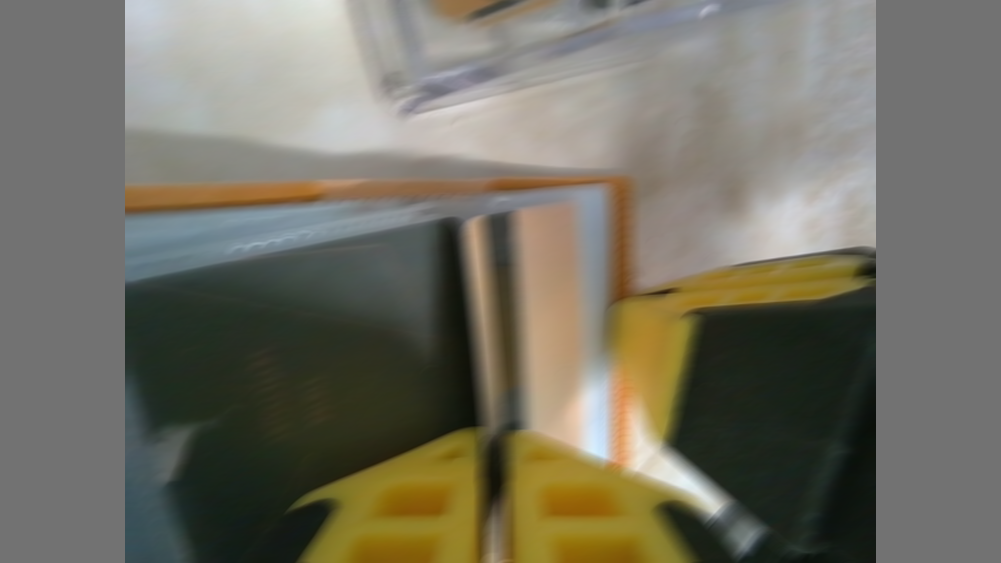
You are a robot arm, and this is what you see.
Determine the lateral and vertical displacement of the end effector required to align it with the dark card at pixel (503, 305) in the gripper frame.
Lining up the fingers on the dark card at pixel (503, 305) means moving them 1 millimeter right and 25 millimeters up.

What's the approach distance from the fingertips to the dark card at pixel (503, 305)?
Depth-wise, along the approach, the dark card at pixel (503, 305) lies in front of the fingers by 17 millimeters.

